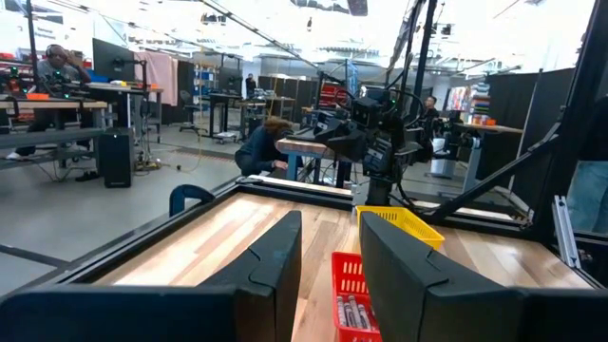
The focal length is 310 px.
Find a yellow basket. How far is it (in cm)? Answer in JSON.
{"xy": [400, 217], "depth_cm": 64.2}
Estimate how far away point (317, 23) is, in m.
4.477
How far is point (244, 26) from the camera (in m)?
4.626
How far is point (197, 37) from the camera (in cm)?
487.1
